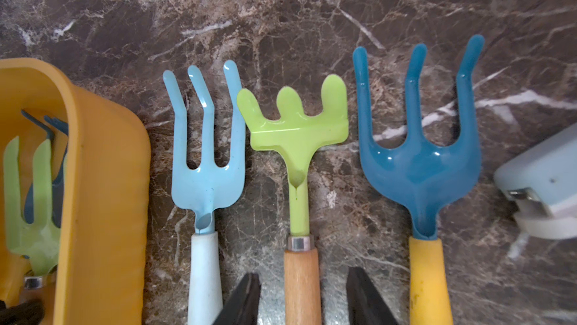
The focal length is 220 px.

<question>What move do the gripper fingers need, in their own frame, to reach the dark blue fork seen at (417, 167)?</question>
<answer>right: 7.7cm, up: 2.0cm, forward: 6.4cm</answer>
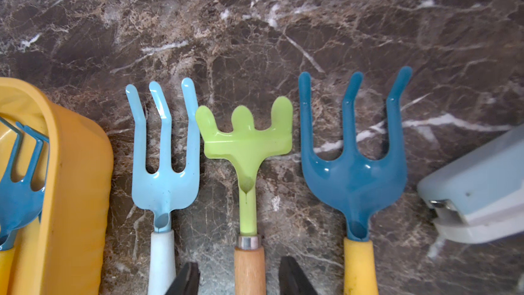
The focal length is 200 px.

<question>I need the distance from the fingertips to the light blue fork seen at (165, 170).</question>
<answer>10.7cm</answer>
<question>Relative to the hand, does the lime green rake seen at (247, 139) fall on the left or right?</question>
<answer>right</answer>
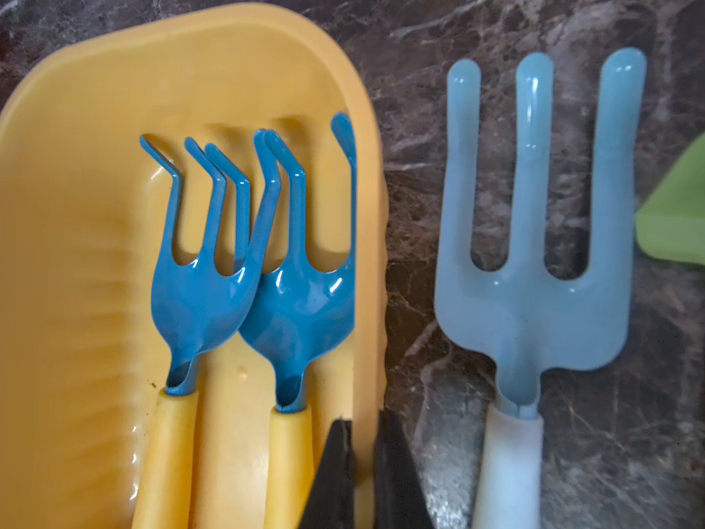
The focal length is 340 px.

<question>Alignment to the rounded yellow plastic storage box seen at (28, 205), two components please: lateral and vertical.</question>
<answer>left: 13.3cm, up: 4.0cm</answer>
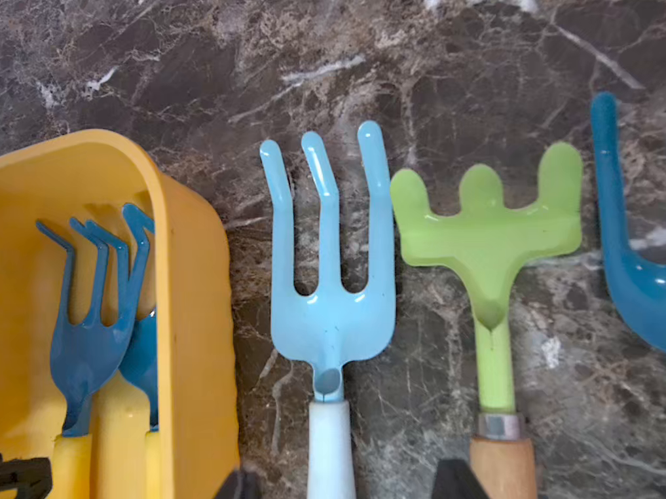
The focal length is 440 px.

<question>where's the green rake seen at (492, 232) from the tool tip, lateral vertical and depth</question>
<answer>right: 6.5cm, up: 1.0cm, forward: 10.6cm</answer>
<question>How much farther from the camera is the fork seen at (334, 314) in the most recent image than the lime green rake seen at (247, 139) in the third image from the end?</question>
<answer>4.0cm</answer>
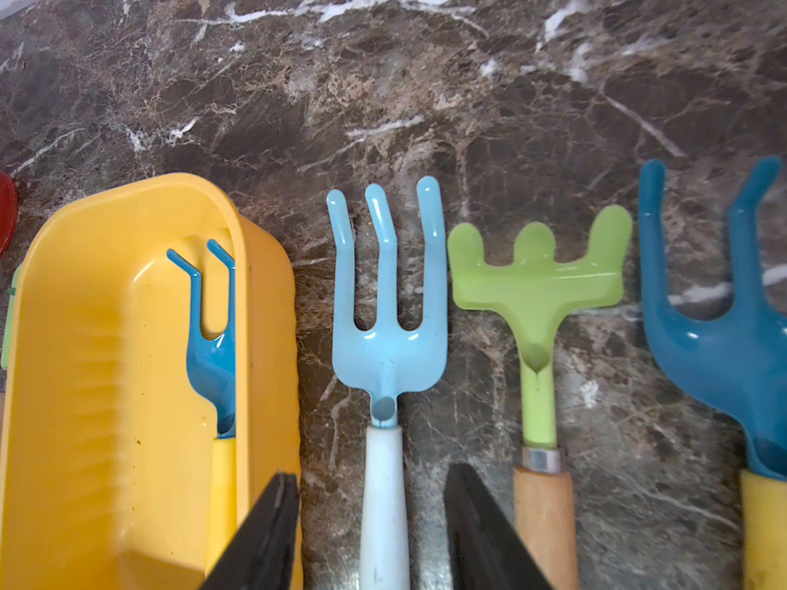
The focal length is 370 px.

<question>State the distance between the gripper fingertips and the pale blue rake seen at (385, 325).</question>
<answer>10.6cm</answer>
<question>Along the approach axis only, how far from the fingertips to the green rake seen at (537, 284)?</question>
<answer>9.2cm</answer>
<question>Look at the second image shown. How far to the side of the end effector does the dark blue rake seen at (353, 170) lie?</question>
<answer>right: 9.0cm</answer>
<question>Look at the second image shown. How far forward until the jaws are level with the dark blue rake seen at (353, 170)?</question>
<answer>7.1cm</answer>
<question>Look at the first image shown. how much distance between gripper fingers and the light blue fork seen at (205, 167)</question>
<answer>11.2cm</answer>
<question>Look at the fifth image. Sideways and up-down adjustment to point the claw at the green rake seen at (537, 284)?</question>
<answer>right: 8.1cm, up: 1.1cm</answer>
